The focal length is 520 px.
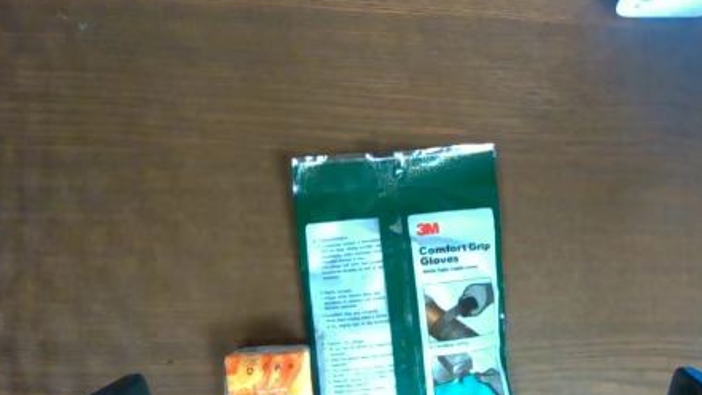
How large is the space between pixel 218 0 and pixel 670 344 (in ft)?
1.346

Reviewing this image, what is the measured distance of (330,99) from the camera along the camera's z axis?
0.372 metres

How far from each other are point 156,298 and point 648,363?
35.2 centimetres

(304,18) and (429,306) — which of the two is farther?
(304,18)

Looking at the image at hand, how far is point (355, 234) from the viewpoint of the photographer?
13.94 inches

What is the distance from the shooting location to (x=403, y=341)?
34.2 cm

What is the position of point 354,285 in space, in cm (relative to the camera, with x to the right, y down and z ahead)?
(0.3, 5.9, 34.8)

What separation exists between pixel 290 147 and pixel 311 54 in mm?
67

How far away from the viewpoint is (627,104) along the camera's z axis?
0.367 meters

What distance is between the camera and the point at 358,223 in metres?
0.356

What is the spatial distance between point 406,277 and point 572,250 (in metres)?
0.124

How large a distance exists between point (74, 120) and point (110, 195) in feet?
0.185

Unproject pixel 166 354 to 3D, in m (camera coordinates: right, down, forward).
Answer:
(-0.122, 0.105, 0.359)

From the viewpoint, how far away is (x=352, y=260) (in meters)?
0.351

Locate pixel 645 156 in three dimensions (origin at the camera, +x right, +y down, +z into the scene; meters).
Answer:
(0.220, -0.031, 0.364)

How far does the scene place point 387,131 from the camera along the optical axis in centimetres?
36.9

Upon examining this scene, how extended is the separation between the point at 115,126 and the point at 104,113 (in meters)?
0.011

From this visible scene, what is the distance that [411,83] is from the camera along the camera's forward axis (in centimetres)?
37.2

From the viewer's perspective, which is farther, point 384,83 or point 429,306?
point 384,83

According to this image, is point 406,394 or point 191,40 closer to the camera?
point 406,394

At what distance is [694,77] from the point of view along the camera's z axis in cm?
36.8
